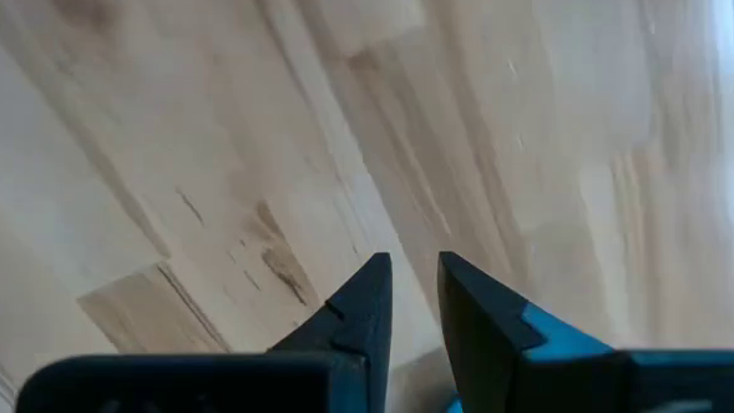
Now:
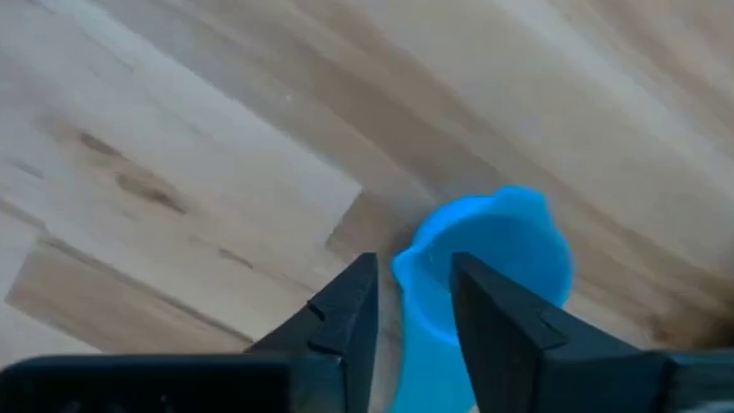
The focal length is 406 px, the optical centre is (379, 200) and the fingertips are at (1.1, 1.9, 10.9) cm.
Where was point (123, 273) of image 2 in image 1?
[214, 327]
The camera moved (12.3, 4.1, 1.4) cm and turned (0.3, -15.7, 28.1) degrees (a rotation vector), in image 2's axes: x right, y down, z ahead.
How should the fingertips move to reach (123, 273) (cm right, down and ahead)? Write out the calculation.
In image 1: (214, 327)
Lens distortion: small
Without the rotation = (214, 327) rotated by (-0.3, 15.7, -28.1) degrees = (403, 357)
Parallax in x = 403 - 123 = 280 px
Pixels from centre = 403 - 379 = 24 px
Depth = (focal length × move right - pixels from centre × move ahead) / parallax = (406 × 12.3 - 24 × 1.4) / 280 = (4993.8 - 33.6) / 280 = 4960.2 / 280 = 17.7 cm
Right of the camera = (x - centre x) × depth / focal length = (123 - 379) × 17.7 / 406 = -11.2 cm
Down from the camera = (y - centre y) × depth / focal length = (273 - 200) × 17.7 / 406 = 3.2 cm
Offset = (right, down, depth) - fingertips = (-11.2, 3.2, 17.7) - (1.1, 1.9, 10.9) = (-12.3, 1.3, 6.8) cm
Is that point where the fingertips would close? no
